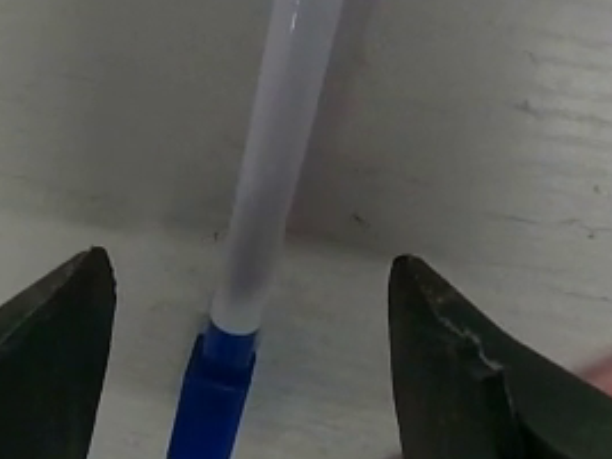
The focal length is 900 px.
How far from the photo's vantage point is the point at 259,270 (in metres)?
0.16

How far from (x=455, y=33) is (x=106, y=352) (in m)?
0.08

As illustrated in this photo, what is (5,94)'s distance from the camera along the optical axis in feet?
0.48

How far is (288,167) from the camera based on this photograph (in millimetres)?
146

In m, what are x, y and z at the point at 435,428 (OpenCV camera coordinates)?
(0.016, 0.025, 0.115)

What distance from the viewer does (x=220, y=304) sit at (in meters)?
0.16

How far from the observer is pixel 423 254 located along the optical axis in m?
0.16

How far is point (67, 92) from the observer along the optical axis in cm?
14.6

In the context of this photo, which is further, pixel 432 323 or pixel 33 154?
pixel 33 154

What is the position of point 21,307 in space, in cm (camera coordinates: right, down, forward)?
(-3.8, 1.0, 12.0)

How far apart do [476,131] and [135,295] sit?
7.0cm

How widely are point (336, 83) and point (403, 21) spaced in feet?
0.05

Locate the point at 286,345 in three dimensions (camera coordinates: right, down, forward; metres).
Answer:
(-0.004, 0.022, 0.171)

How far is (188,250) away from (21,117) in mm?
37

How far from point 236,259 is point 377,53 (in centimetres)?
4.4

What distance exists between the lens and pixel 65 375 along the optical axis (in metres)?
0.13

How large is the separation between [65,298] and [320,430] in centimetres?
7.4

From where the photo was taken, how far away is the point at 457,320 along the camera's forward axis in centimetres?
11.6

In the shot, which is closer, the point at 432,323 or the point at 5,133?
the point at 432,323

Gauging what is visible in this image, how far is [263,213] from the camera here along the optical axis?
0.15 meters
